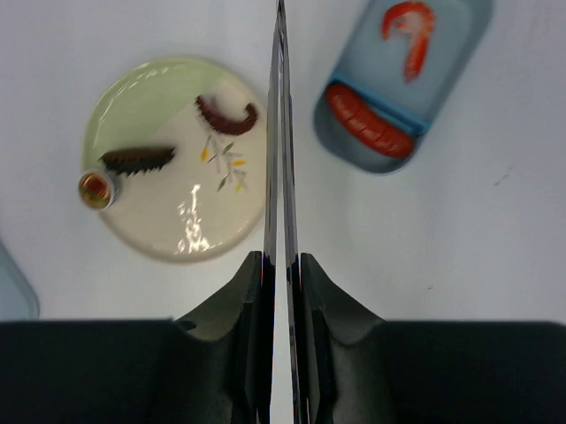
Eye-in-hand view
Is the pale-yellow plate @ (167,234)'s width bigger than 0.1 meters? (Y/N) Y
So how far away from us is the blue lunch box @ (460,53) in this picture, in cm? I'd say 32.3 centimeters.
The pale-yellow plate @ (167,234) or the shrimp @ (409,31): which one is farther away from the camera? My answer is the pale-yellow plate.
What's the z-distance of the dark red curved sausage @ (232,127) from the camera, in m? Around 0.336 meters.
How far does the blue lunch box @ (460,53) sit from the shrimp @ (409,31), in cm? approx 5.5 centimeters
